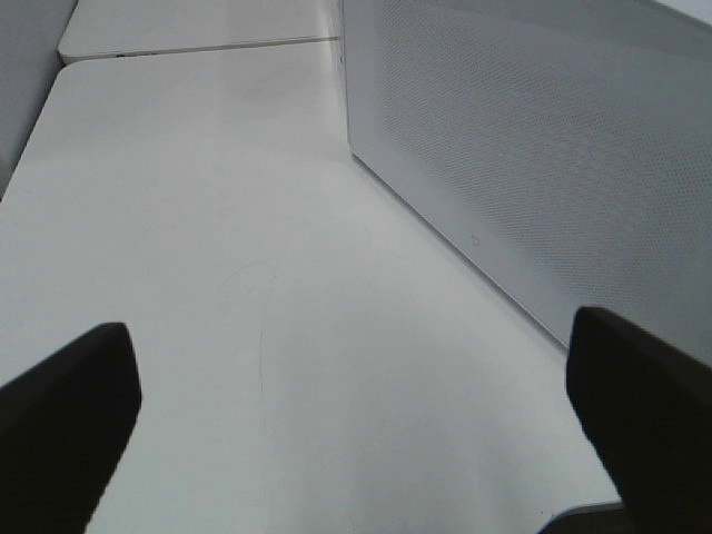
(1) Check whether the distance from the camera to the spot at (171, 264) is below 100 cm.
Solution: yep
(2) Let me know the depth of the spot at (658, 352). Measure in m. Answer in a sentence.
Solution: From where the picture was taken, the spot at (658, 352) is about 0.096 m away.
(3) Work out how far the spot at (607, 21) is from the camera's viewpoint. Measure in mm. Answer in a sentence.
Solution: Looking through the camera, the spot at (607, 21) is about 248 mm away.
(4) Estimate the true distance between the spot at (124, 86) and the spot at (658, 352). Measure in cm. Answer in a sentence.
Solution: Measured in 3D, the distance from the spot at (124, 86) to the spot at (658, 352) is 65.9 cm.
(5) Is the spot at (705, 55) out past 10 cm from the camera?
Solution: yep
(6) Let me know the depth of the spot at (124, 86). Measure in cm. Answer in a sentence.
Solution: The spot at (124, 86) is at a depth of 63.8 cm.
